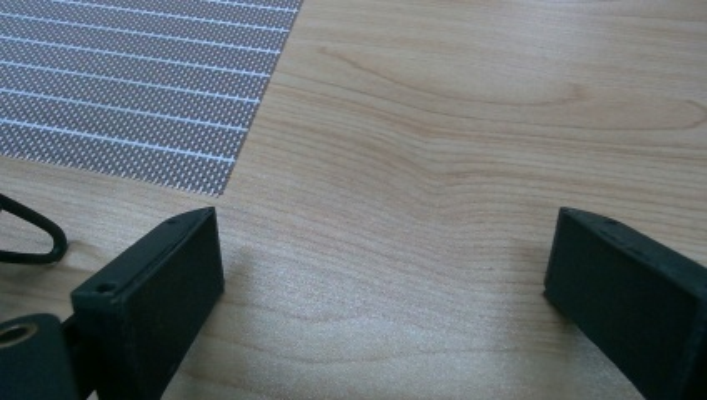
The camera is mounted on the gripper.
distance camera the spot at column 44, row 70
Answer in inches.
5.3in

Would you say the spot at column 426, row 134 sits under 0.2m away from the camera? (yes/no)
yes

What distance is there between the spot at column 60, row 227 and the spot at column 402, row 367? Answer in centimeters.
10.7cm

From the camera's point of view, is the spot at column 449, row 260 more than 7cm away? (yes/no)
yes

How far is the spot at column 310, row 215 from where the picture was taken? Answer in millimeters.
109mm

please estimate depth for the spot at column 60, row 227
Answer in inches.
4.2in

